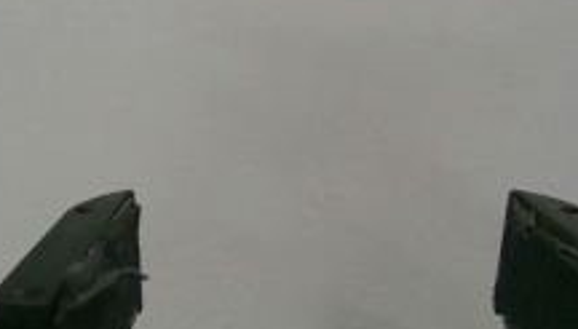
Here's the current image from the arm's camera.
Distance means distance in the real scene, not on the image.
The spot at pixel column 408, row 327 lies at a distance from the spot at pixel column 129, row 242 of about 0.083 m.
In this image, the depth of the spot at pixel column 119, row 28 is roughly 0.201 m.
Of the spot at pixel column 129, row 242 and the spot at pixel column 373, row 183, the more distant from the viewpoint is the spot at pixel column 373, row 183.
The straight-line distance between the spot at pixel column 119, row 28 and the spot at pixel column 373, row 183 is 0.104 m.
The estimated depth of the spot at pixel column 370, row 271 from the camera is 0.154 m.
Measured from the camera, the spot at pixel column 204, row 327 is 0.149 m away.
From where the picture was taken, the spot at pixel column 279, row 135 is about 0.175 m away.
